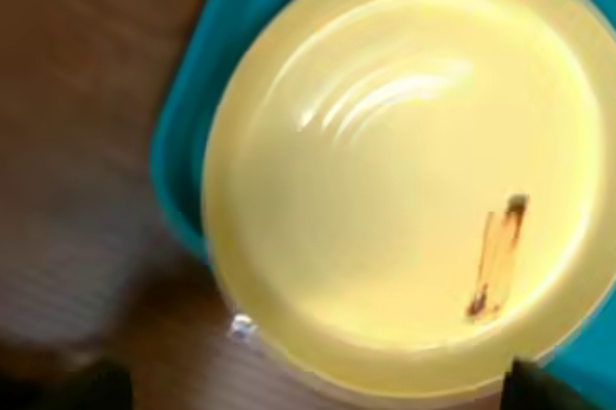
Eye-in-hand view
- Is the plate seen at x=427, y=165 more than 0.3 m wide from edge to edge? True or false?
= false
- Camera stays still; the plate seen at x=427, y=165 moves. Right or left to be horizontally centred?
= left
